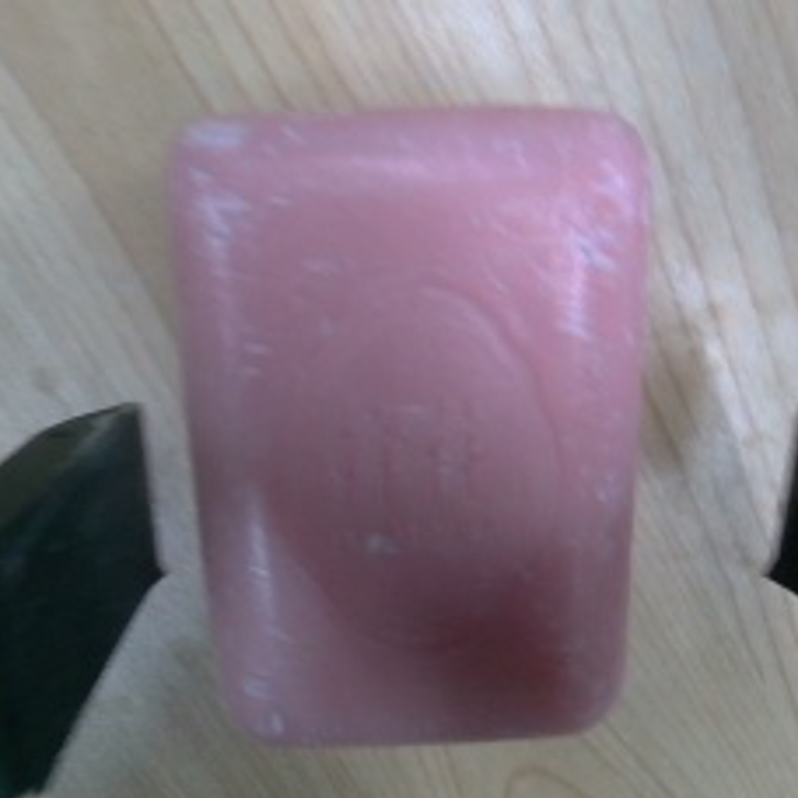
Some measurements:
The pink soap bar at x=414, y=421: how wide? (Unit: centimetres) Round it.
About 4 cm.
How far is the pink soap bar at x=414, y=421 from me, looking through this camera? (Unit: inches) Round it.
Somewhere near 3 in.
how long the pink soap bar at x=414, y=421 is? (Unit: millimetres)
Somewhere around 66 mm.
